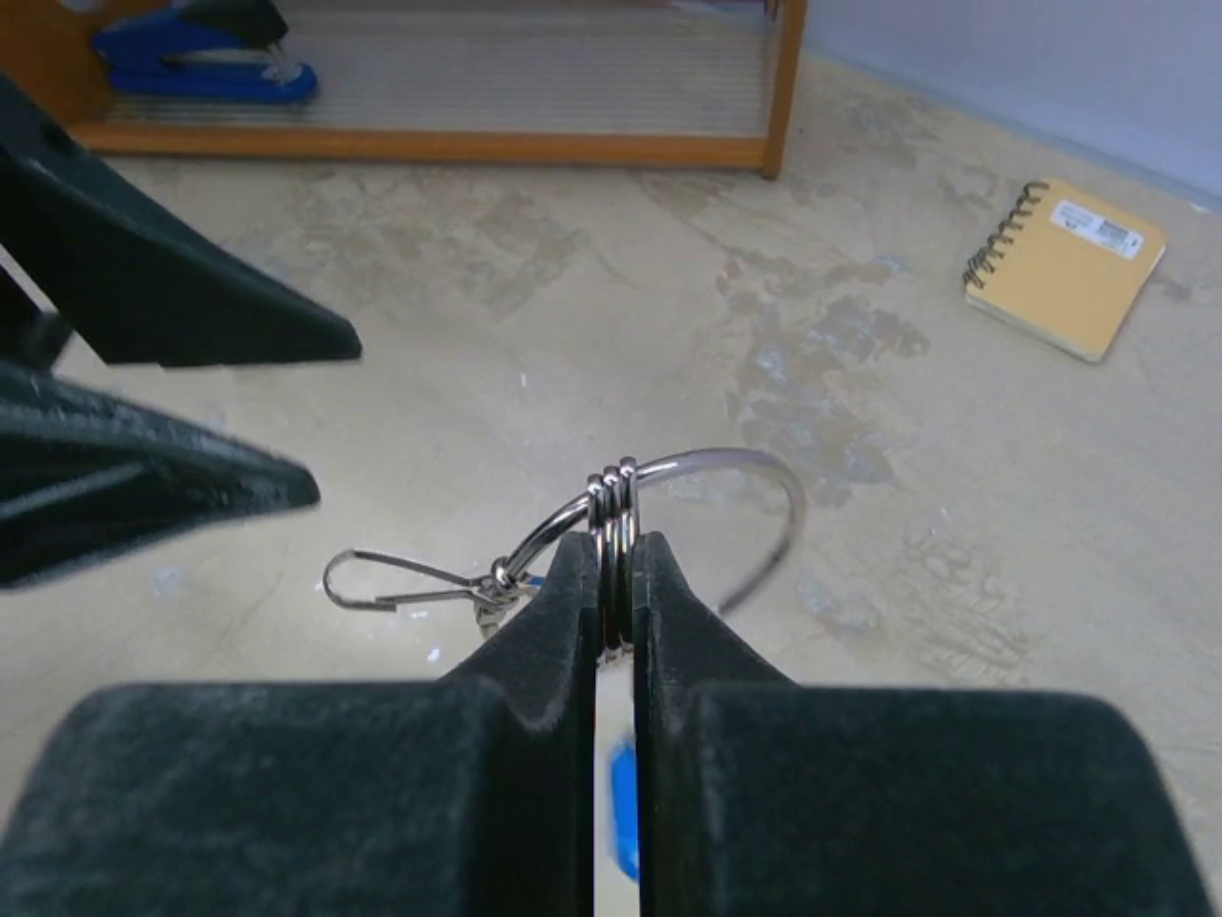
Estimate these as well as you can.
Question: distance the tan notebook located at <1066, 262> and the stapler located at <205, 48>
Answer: Measured in 3D, the distance from the tan notebook located at <1066, 262> to the stapler located at <205, 48> is 57 centimetres.

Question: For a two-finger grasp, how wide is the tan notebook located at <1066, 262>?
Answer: The breadth of the tan notebook located at <1066, 262> is about 8 centimetres.

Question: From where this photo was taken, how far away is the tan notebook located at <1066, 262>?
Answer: The camera sees the tan notebook located at <1066, 262> at a depth of 43 centimetres.

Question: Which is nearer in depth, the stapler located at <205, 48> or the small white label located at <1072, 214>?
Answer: Between the stapler located at <205, 48> and the small white label located at <1072, 214>, the one that comes first in depth is the small white label.

